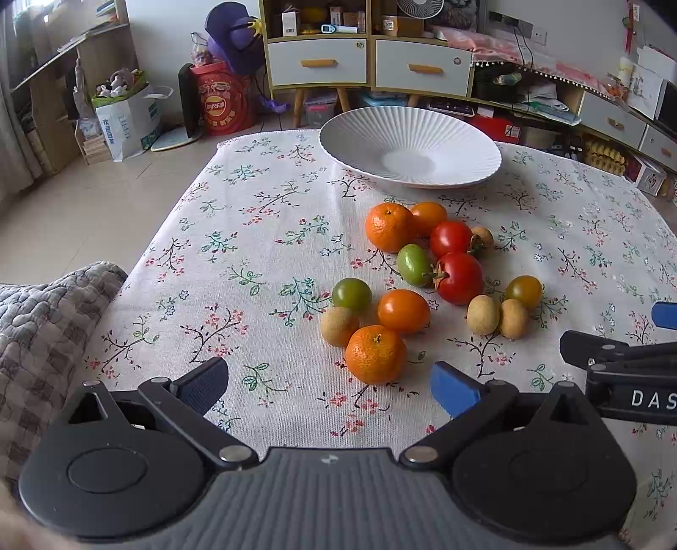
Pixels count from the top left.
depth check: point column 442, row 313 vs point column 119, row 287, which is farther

point column 119, row 287

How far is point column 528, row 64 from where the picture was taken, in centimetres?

77.6

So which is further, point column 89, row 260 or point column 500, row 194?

point column 89, row 260

